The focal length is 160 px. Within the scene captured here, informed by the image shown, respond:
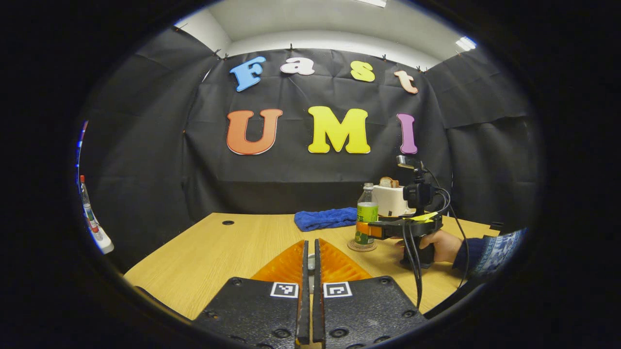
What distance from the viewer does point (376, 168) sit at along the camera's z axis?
771 mm

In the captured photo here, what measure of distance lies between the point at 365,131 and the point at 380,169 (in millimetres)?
250

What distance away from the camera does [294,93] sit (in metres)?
0.77

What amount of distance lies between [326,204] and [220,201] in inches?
21.87

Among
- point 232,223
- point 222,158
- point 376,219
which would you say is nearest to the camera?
point 376,219

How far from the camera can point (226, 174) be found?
2.305ft

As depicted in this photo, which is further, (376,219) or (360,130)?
(360,130)

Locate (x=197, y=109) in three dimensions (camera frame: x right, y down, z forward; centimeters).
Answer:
(-67.5, -47.2, 66.3)

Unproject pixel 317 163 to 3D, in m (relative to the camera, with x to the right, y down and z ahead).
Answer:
(0.038, -0.087, 0.751)

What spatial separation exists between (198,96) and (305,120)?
740 millimetres

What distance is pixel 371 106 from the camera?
2.609 feet

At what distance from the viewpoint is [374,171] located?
77.0 cm

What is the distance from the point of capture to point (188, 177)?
25.89 inches

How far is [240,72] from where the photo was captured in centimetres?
73.2

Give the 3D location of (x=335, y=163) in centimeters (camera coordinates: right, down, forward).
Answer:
(13.0, -8.9, 75.9)

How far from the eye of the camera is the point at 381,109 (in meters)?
0.80

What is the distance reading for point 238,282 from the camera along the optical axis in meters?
0.06

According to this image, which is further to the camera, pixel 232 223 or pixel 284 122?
pixel 284 122

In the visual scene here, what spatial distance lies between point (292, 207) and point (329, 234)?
30.1 centimetres

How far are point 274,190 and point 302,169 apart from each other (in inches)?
7.02

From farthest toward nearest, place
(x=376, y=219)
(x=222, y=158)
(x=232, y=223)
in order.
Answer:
(x=222, y=158)
(x=232, y=223)
(x=376, y=219)

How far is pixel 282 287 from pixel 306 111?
0.85 metres

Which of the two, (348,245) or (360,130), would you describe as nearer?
(348,245)
